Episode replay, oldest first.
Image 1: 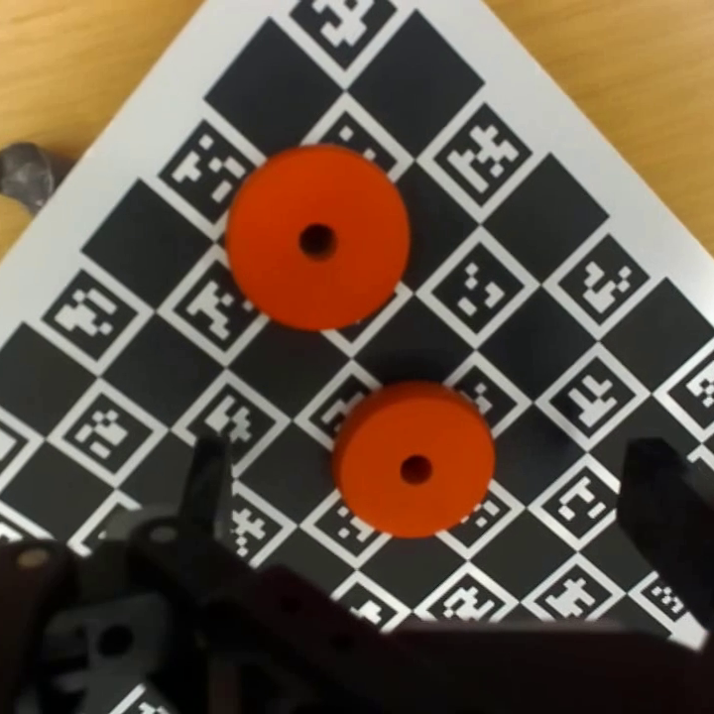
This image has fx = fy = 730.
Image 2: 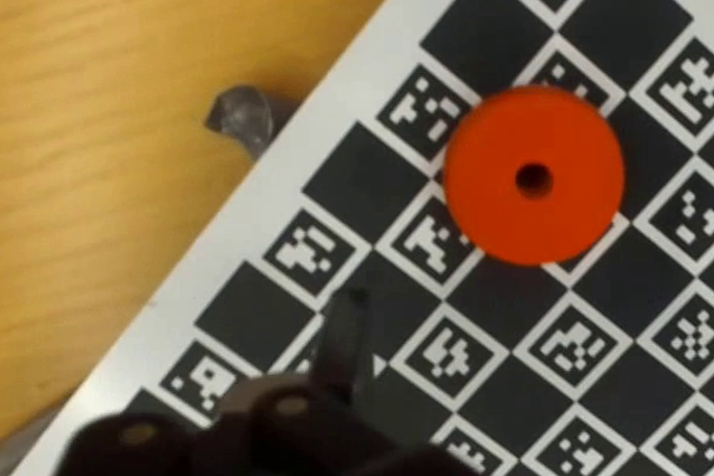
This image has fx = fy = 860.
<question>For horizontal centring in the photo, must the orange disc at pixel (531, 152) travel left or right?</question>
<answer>left</answer>
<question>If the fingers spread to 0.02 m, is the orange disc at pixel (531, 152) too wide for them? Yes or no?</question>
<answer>yes</answer>
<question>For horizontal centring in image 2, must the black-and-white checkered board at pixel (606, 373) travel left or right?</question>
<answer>left</answer>
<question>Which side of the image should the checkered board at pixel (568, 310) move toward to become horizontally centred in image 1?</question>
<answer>left</answer>
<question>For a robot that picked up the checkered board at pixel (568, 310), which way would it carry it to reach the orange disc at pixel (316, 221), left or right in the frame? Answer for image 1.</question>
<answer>left</answer>
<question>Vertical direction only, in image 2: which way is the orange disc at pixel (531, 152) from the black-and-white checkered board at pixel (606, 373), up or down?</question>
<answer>up</answer>
